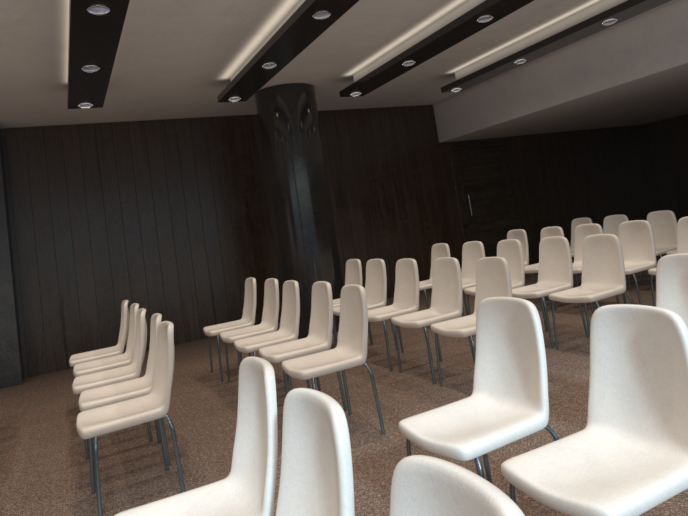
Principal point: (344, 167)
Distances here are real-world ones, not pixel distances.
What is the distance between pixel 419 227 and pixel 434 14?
5.06 metres

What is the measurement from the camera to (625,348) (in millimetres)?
2046

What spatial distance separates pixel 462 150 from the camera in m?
10.7

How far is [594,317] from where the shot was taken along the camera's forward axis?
2124 mm

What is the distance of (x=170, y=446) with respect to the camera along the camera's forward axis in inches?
157

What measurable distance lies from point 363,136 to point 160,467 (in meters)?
6.79

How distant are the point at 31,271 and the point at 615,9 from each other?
7.39 metres

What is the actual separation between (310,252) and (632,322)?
5.45m

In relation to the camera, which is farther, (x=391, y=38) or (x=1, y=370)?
(x=1, y=370)

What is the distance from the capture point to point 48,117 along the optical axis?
7.39 meters

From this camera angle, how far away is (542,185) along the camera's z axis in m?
11.3

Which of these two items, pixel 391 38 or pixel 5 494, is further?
pixel 391 38

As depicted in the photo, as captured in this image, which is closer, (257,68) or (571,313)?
(257,68)

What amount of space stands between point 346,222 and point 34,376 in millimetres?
4746

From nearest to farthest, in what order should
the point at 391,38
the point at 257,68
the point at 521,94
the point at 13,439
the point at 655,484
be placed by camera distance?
the point at 655,484
the point at 13,439
the point at 257,68
the point at 391,38
the point at 521,94

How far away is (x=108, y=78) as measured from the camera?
5.34m

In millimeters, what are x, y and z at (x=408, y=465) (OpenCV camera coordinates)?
(114, 532, 1048)

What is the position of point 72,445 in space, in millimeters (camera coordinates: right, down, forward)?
(-1986, 2041, 4313)

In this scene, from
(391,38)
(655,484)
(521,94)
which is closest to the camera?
(655,484)

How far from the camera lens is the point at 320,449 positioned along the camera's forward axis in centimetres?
152

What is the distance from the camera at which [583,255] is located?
5.16 m

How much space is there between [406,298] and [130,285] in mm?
4252

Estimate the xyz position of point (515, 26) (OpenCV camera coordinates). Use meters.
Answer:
(1.88, -1.54, 6.44)
